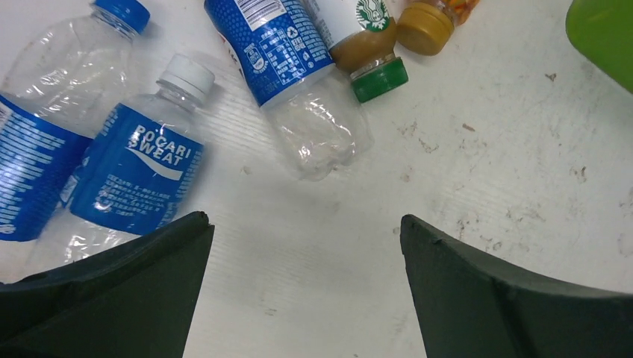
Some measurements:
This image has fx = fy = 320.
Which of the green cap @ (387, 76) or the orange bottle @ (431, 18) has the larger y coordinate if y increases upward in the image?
The orange bottle.

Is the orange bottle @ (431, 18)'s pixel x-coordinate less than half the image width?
No.

